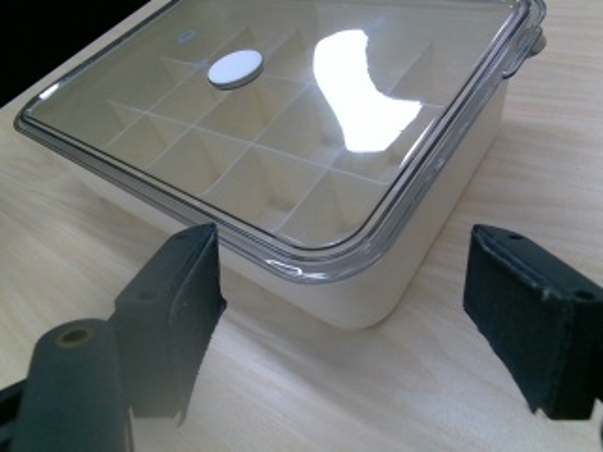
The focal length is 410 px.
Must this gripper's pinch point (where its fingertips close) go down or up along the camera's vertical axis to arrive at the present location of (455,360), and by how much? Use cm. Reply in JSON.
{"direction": "down", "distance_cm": 5.6}

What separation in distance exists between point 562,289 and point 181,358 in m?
0.068

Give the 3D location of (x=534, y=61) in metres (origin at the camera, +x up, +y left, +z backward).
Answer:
(0.123, -0.174, -0.301)

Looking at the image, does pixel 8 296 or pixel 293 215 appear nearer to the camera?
pixel 293 215

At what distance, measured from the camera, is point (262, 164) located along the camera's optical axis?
0.835 feet

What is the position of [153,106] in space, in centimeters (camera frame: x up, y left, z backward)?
(9.3, 11.5, -31.8)

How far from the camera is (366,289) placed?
0.575 ft

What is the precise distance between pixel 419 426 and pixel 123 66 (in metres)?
0.329

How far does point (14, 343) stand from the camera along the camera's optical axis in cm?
27.1

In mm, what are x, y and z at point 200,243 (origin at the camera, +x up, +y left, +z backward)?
(-4, 22, -90)

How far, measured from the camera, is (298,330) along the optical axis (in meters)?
0.220

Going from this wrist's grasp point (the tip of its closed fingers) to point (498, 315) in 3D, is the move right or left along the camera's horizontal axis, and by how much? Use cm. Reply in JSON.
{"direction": "right", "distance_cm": 3.1}

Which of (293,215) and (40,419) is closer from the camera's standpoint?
(40,419)

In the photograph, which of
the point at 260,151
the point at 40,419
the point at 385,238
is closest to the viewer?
the point at 40,419

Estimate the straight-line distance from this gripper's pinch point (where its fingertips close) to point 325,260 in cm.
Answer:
4.1

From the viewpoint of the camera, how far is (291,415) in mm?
195

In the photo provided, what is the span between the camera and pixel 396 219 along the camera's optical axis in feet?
0.513

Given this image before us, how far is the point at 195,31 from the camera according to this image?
1.165ft

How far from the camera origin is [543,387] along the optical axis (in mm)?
73

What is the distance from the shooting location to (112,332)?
0.066 metres

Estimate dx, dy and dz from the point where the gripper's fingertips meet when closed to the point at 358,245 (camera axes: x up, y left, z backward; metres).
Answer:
(-0.001, -0.011, -0.040)

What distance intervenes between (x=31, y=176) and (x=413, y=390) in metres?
0.401

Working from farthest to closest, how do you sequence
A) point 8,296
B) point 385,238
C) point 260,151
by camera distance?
point 8,296
point 260,151
point 385,238

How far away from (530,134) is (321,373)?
0.198 m

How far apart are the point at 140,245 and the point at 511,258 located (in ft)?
0.870

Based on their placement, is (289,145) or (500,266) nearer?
(500,266)

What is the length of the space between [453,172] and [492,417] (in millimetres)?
115
